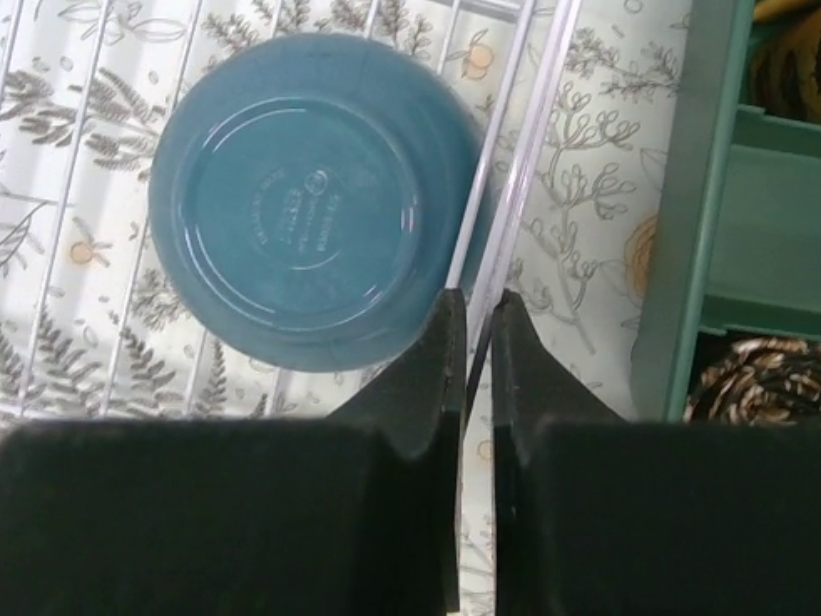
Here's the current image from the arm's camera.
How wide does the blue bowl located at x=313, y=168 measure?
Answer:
To fit around the blue bowl located at x=313, y=168, the fingers should spread 0.091 meters.
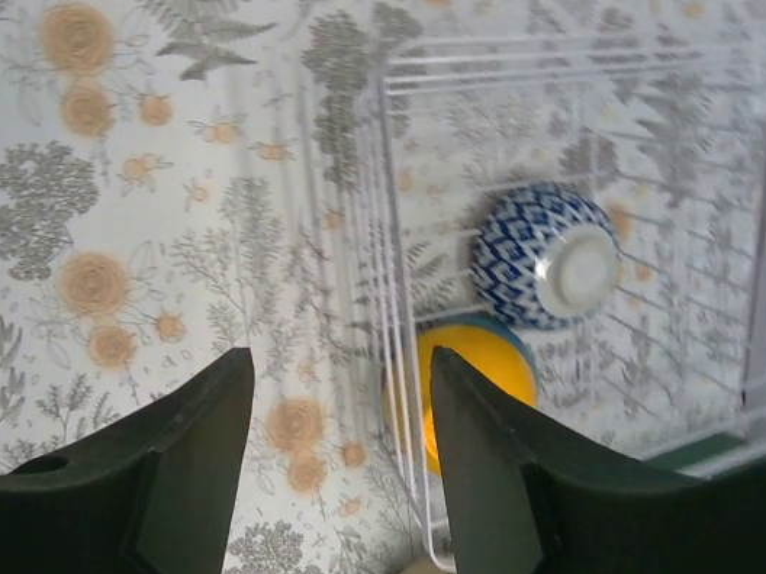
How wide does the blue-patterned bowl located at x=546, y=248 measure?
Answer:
To fit around the blue-patterned bowl located at x=546, y=248, the fingers should spread 0.096 meters.
